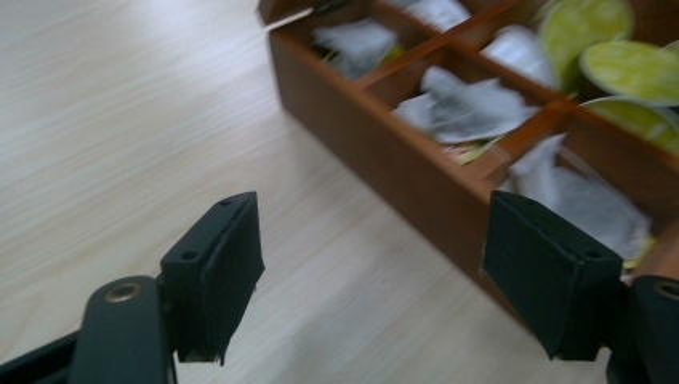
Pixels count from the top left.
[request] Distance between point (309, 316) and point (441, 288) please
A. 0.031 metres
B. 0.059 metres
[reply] B
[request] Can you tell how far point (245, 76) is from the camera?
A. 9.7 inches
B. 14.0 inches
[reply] A
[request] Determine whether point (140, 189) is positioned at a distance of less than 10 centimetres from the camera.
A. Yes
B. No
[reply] B
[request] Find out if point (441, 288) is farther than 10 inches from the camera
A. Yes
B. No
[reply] B
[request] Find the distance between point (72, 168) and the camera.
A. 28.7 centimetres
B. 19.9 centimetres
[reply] B
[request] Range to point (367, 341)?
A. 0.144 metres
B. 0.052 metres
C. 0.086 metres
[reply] A
